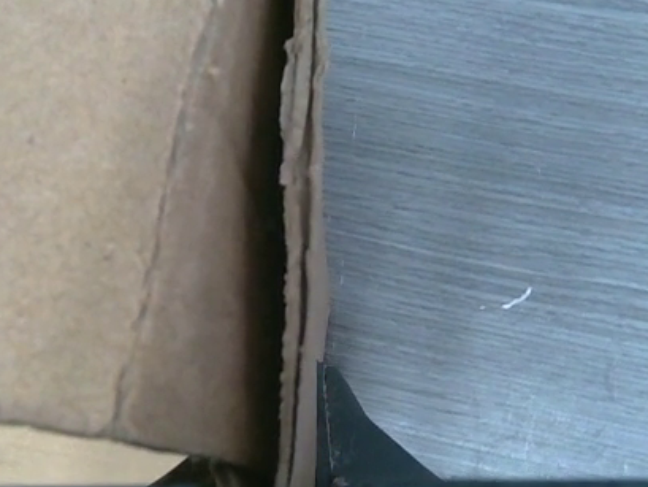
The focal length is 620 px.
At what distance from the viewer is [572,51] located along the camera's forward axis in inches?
9.00

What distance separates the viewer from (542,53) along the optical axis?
230 millimetres

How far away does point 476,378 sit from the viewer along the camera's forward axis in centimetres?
22.1

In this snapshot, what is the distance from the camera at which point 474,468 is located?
0.218m

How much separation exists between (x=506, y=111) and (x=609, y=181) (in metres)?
0.044

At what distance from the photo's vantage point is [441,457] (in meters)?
0.220

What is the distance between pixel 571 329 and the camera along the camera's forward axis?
8.64 inches

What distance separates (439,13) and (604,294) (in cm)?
11.7

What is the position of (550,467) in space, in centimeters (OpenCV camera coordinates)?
(8.0, 7.9, 21.5)

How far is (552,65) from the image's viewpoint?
22.9cm

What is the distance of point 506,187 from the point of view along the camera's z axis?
227mm

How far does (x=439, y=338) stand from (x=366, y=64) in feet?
0.341

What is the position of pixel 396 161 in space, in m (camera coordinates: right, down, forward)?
(0.027, -0.030, 0.232)

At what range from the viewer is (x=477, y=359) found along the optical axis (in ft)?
0.728

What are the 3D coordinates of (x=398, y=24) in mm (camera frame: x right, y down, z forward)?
(27, -80, 236)

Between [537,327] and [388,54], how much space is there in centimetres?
11.3

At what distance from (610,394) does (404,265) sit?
8.5 centimetres
